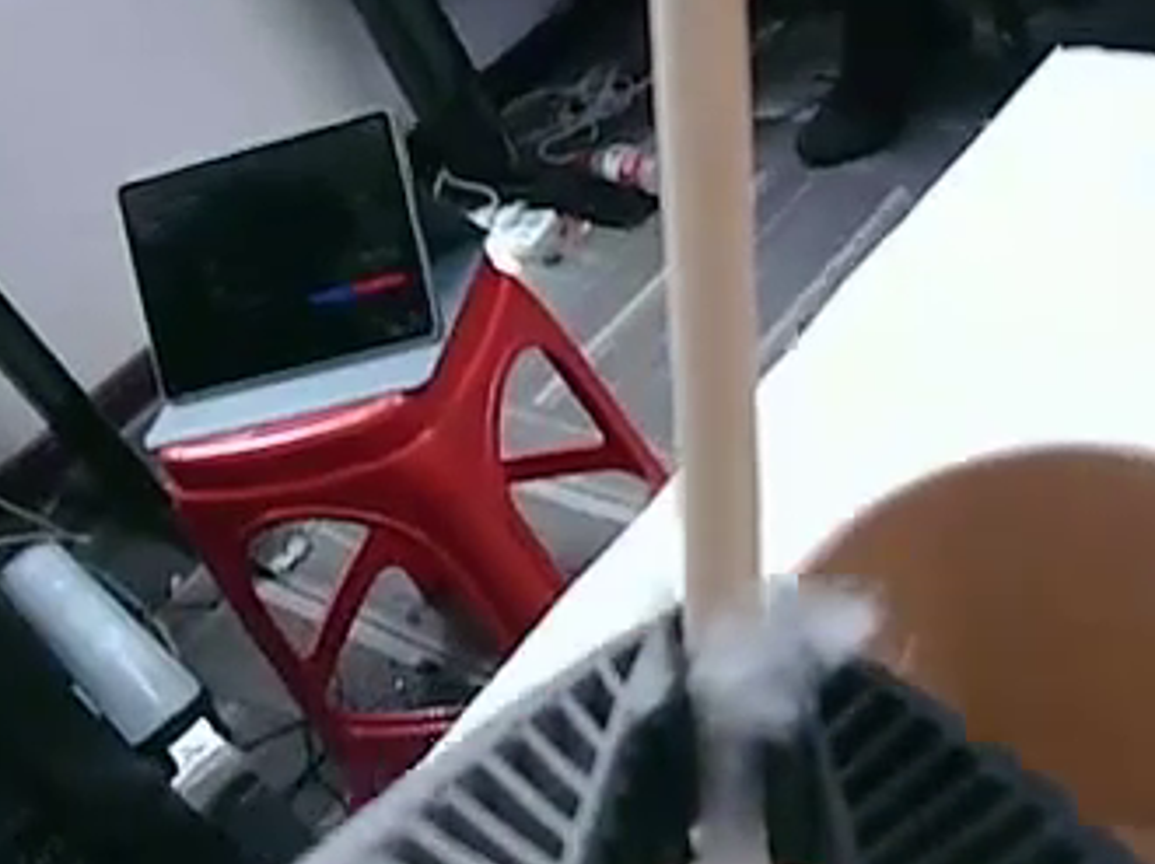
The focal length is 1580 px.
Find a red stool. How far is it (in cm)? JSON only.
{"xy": [414, 470], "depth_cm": 117.8}
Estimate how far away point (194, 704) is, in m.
0.702
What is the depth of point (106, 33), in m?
1.952
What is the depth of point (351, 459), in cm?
118.1
